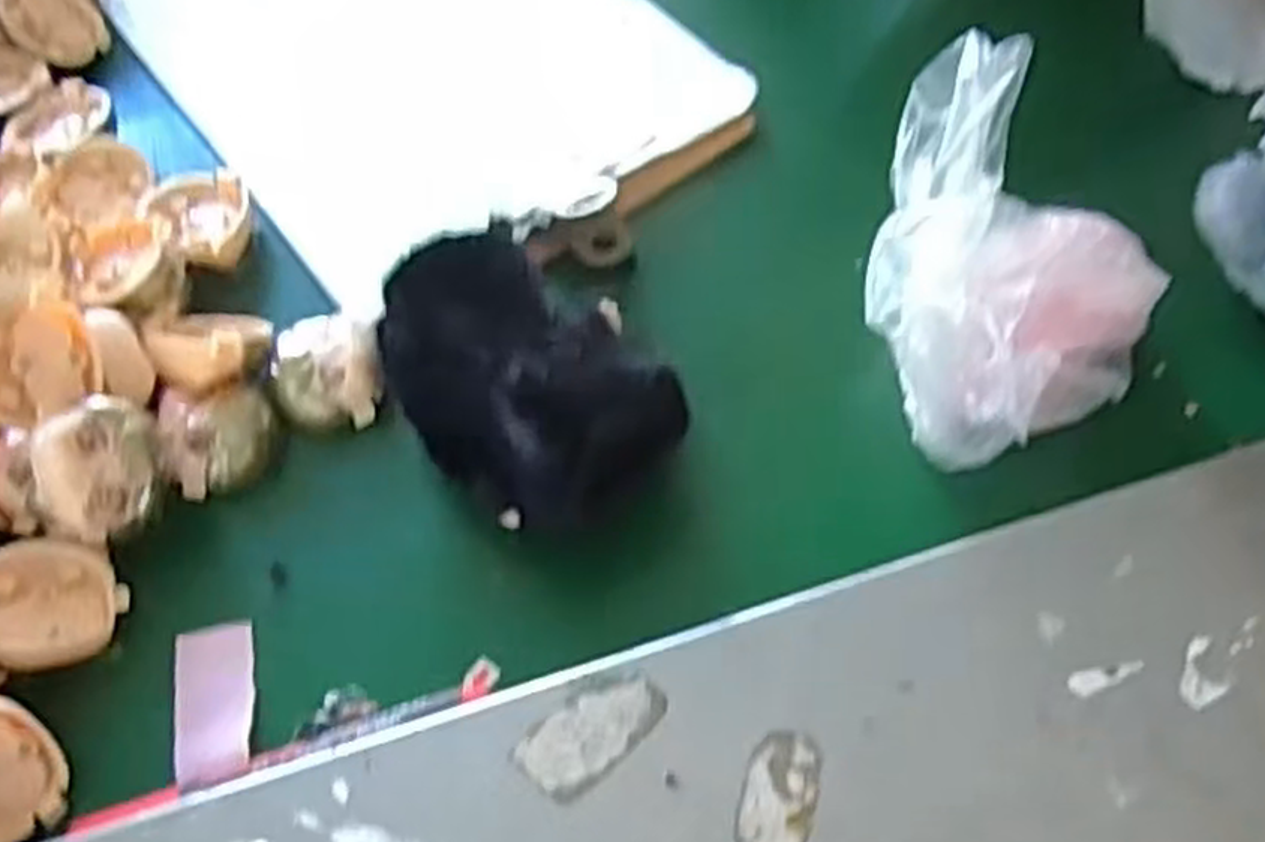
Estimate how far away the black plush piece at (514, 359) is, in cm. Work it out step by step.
Endpoints: (402, 258), (631, 485)
Physical size ~ 12.2 cm
Size in pixels = sqrt((631 - 402)**2 + (485 - 258)**2) = 322 px
Focal length ~ 1130 px
Distance from the camera = focal length * physical size / size in pixels = 1130 * 12.2 / 322 = 42.8 cm
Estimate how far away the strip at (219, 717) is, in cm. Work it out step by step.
Endpoints: (215, 625), (214, 782)
Physical size ~ 5.6 cm
Size in pixels = sqrt((215 - 214)**2 + (782 - 625)**2) = 157 px
Distance from the camera = focal length * physical size / size in pixels = 1130 * 5.6 / 157 = 40.3 cm
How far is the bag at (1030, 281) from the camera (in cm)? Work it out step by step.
Endpoints: (929, 62), (1123, 399)
Physical size ~ 13.7 cm
Size in pixels = sqrt((1123 - 929)**2 + (399 - 62)**2) = 389 px
Distance from the camera = focal length * physical size / size in pixels = 1130 * 13.7 / 389 = 39.8 cm
